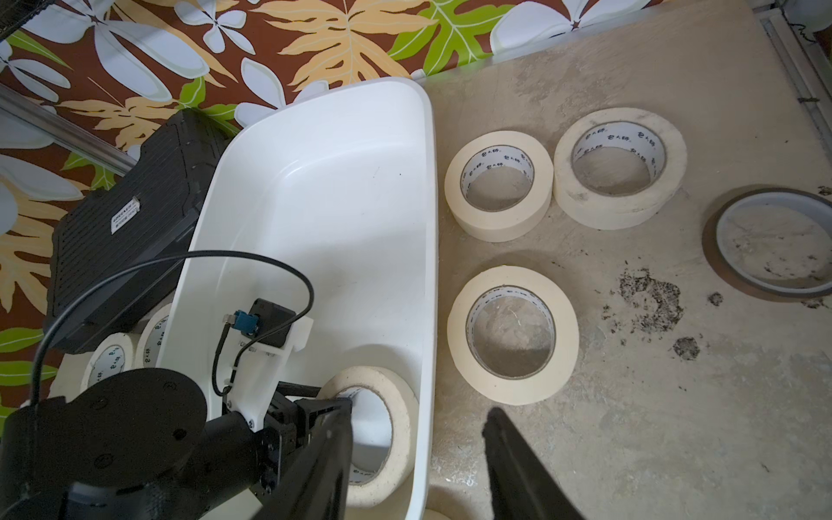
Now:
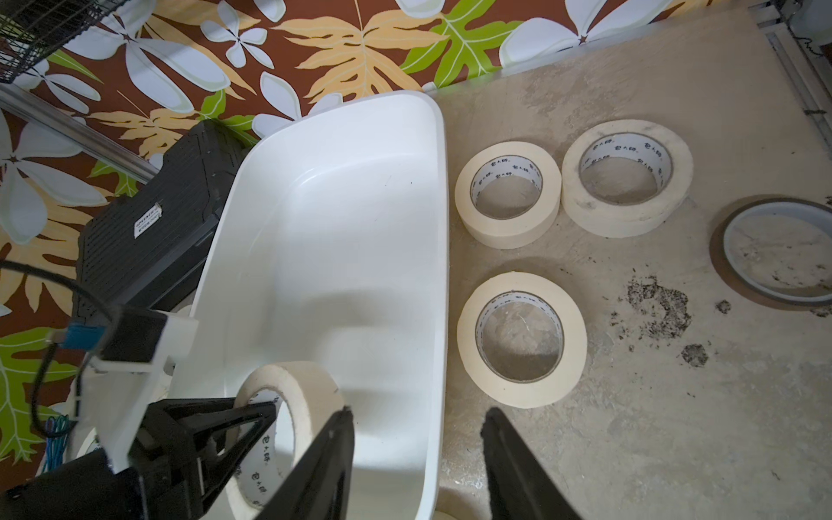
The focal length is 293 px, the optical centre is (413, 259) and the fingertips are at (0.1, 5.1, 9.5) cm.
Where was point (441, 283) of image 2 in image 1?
[429, 279]
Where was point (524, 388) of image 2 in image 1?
[516, 384]
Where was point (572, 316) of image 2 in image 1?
[563, 311]
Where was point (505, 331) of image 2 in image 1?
[496, 326]
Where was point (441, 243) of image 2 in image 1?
[430, 236]
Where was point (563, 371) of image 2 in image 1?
[555, 366]
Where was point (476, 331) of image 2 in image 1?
[466, 327]
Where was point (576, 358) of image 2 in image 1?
[568, 353]
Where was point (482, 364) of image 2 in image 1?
[473, 360]
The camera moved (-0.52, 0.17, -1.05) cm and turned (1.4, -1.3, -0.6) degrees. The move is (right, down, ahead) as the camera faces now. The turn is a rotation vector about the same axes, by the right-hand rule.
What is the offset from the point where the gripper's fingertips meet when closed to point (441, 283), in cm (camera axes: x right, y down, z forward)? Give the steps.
Match in image 1: (429, 279)
Lens distortion: small
Corrected for the turn = (429, 279) rotated by (-1.4, 1.3, 0.6) degrees = (435, 286)
Disparity in x = 435 - 441 = -6 px, too small to triangulate
Estimated depth: about 26.2 cm
Right of the camera = (x - centre x) * depth / focal length = (441 - 413) * 26.2 / 293 = 2.5 cm
Down from the camera = (y - centre y) * depth / focal length = (283 - 259) * 26.2 / 293 = 2.1 cm
Offset = (right, down, depth) - fingertips = (2.5, 2.1, 26.2) - (0.1, 5.1, 9.5) = (2.4, -3.0, 16.7) cm
Would closing now pinch that exact spot? no
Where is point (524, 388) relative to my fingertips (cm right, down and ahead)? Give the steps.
Match in image 1: (516, 384)
Lens distortion: small
Corrected for the turn = (516, 384) rotated by (-1.4, 1.3, 0.6) degrees = (523, 395)
Disparity in y = 395 - 388 = 7 px, too small to triangulate
Estimated depth: about 26.1 cm
Right of the camera: about 9.9 cm
Down from the camera: about 10.7 cm
Offset = (right, down, depth) - fingertips = (9.9, 10.7, 26.1) - (0.1, 5.1, 9.5) = (9.8, 5.6, 16.6) cm
Would closing now pinch that exact spot? no
